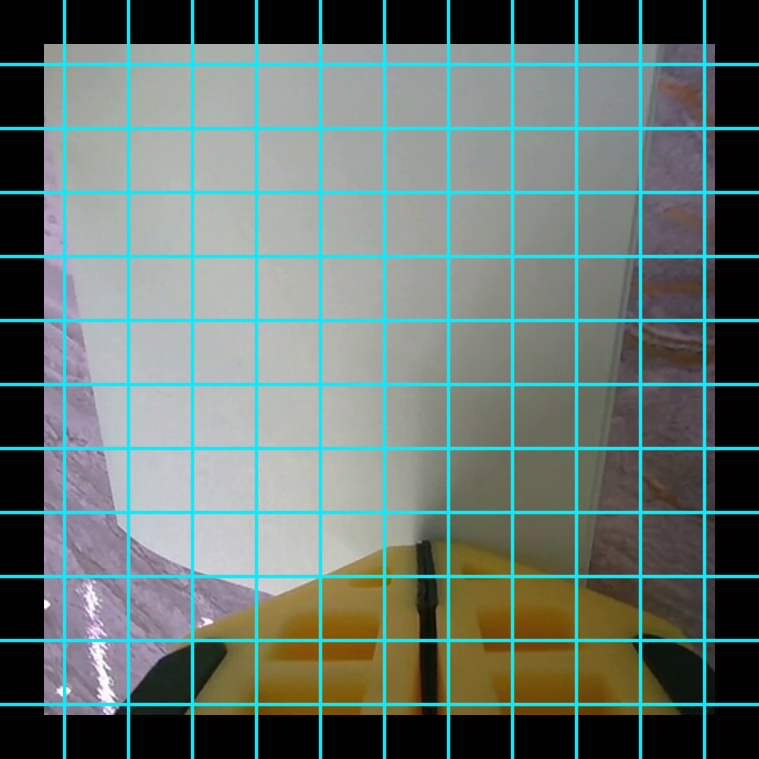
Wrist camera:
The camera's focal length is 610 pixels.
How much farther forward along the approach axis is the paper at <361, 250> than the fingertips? ~0.007 m
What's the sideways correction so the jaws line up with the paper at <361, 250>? 0.009 m left
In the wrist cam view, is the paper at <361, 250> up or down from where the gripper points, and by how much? 0.049 m up
